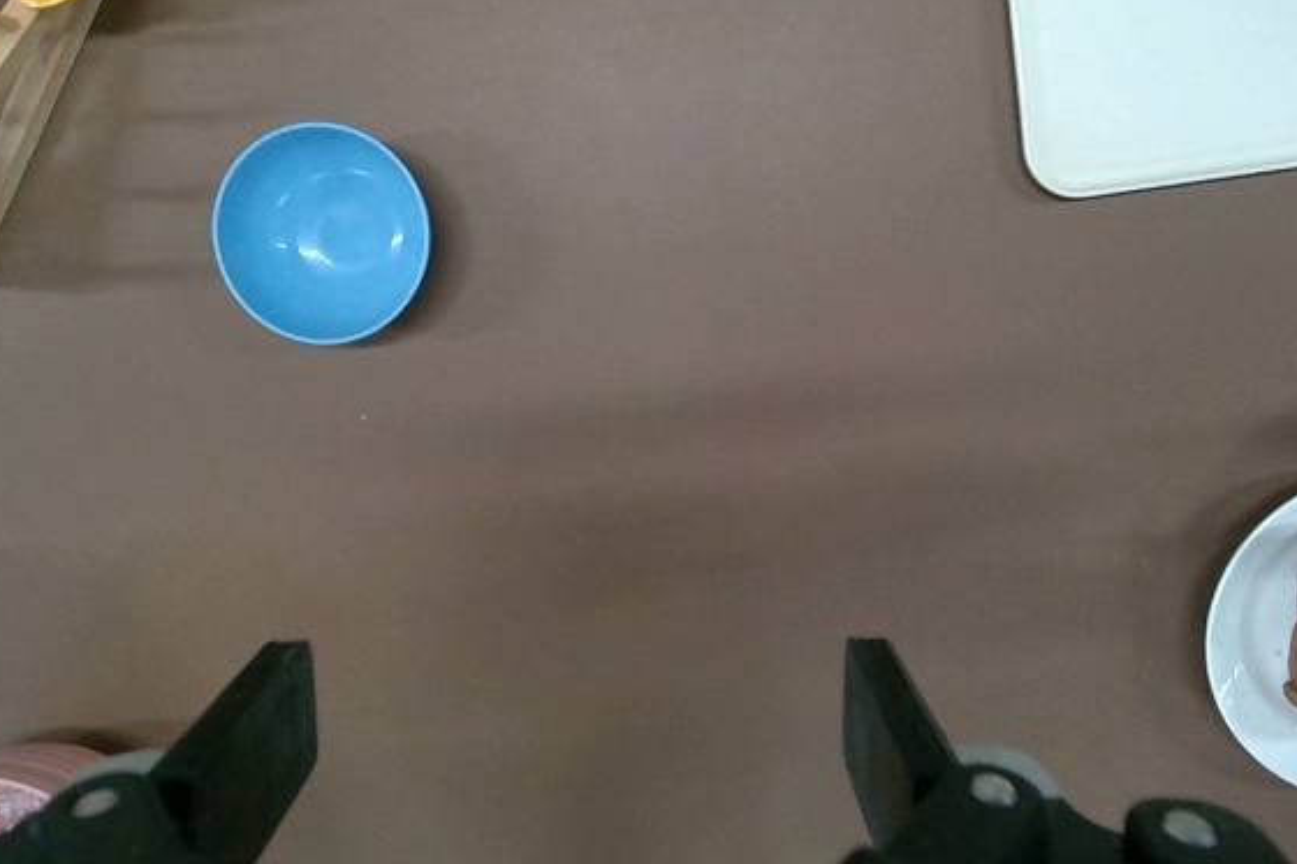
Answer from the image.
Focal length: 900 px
(1) Scanning sideways across the image, starting from which edge, left or right, would the blue bowl at <320, 228> turn up sooner?
Solution: left
(2) Pushing the blue bowl at <320, 228> from its left side in the image, would it travel toward the edge or the middle of the photo?
Solution: the middle
